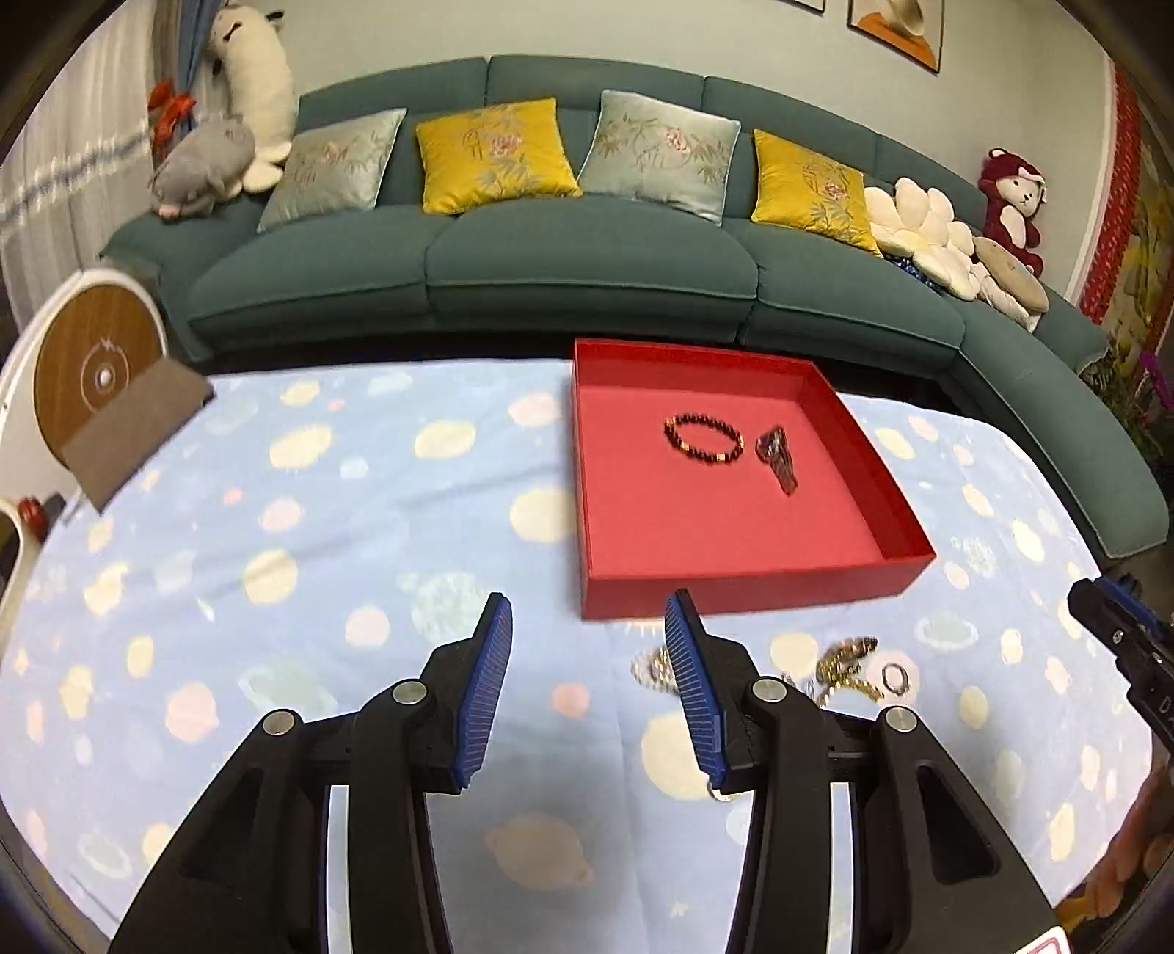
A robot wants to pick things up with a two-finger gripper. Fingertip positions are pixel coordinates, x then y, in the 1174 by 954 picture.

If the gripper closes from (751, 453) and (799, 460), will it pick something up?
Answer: Yes

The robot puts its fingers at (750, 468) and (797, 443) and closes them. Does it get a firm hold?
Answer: No

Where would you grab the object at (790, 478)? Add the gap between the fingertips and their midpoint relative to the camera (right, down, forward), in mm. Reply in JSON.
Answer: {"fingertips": [[737, 448], [810, 462]], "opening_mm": 69, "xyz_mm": [158, -33, 365]}

